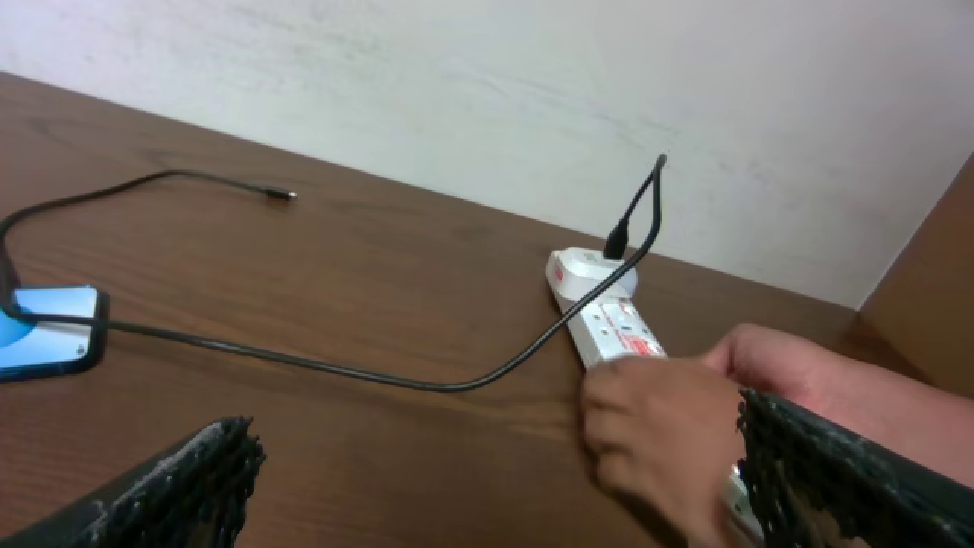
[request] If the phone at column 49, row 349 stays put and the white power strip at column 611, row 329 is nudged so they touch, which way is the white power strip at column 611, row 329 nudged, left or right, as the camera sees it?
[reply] Left
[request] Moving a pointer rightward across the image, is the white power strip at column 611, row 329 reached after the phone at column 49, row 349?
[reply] Yes
